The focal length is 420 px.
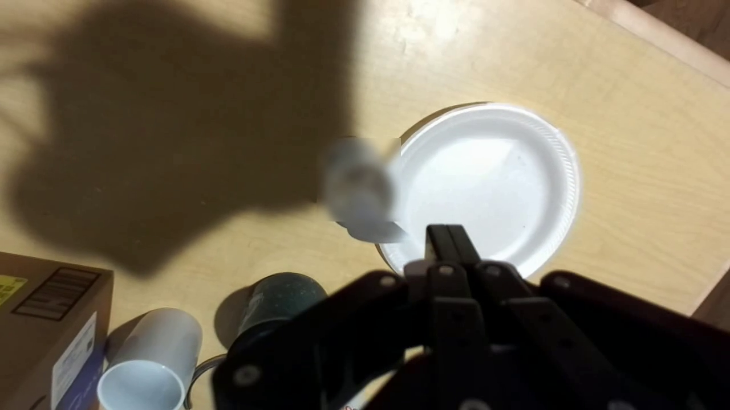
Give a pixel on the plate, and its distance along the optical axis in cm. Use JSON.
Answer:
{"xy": [484, 188], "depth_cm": 44.4}

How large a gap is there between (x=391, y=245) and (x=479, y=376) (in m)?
0.36

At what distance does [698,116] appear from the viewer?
444 millimetres

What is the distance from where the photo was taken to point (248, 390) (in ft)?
0.27

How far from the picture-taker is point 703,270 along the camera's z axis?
52.5 centimetres

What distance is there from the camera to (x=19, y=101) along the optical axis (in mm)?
362

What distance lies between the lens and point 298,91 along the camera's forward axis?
15.22 inches

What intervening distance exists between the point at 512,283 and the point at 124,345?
1.347ft

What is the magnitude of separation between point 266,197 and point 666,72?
42.1 centimetres

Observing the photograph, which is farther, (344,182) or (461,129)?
(461,129)

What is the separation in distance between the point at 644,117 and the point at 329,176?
342 millimetres

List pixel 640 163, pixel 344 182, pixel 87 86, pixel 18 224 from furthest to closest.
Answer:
pixel 640 163 → pixel 18 224 → pixel 87 86 → pixel 344 182

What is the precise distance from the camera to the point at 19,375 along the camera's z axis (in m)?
0.30

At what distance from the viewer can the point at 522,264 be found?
18.64 inches

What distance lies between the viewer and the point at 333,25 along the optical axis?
369mm

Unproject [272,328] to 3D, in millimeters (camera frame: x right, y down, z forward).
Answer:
(-84, 111, 376)

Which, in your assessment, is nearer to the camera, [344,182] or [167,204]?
[344,182]

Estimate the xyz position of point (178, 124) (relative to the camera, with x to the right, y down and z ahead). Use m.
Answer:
(-0.173, -0.074, 0.385)

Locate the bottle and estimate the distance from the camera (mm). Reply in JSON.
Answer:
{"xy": [359, 185], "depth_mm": 319}
